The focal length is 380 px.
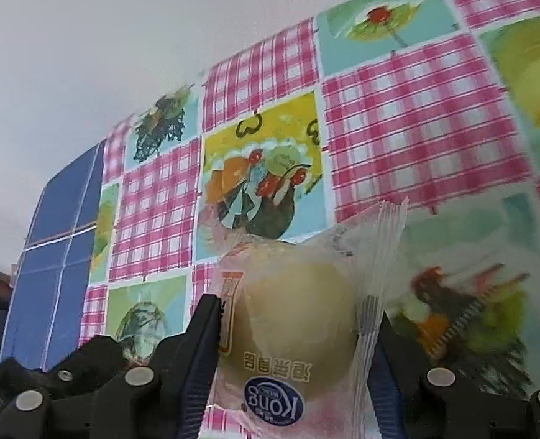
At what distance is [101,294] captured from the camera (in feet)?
1.175

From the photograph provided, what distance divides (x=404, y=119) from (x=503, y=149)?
0.069 meters

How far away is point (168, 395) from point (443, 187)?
18.4 centimetres

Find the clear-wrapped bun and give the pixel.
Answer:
(297,324)

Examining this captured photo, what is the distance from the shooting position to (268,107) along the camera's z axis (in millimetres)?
306

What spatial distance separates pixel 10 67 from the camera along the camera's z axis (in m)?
0.392

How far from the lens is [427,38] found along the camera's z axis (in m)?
0.240

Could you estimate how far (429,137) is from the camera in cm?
21.6

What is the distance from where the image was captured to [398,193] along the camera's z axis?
217mm

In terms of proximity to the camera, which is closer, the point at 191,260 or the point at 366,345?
the point at 366,345

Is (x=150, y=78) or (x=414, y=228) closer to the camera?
(x=414, y=228)

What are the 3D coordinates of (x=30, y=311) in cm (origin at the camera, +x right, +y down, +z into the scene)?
(-34.7, 13.5, 46.3)

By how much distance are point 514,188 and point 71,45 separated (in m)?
0.448

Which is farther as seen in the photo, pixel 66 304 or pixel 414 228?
pixel 66 304

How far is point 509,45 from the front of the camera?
20.0 cm

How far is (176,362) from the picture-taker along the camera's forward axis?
0.269 ft

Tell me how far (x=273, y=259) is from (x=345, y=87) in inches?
7.99

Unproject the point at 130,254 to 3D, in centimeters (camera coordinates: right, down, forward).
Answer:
(-13.5, 3.5, 35.1)
